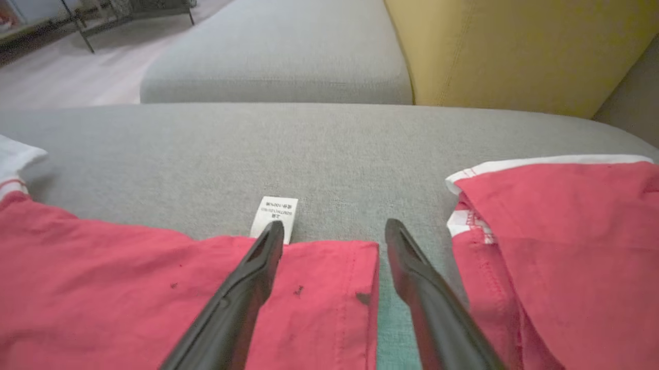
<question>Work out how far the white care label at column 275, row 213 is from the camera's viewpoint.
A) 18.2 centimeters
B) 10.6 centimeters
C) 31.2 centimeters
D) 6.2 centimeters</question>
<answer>A)</answer>
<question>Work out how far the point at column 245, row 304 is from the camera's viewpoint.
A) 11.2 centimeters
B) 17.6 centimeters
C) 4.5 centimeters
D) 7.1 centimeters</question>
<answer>D)</answer>
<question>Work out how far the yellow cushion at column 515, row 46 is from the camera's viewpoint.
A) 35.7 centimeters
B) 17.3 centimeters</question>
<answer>A)</answer>
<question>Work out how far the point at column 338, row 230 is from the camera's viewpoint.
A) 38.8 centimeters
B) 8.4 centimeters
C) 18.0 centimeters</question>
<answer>C)</answer>
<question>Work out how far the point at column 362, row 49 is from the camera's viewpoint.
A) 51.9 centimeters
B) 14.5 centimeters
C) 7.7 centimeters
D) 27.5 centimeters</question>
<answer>A)</answer>
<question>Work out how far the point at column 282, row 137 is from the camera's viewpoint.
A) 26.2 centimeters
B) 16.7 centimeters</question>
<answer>A)</answer>
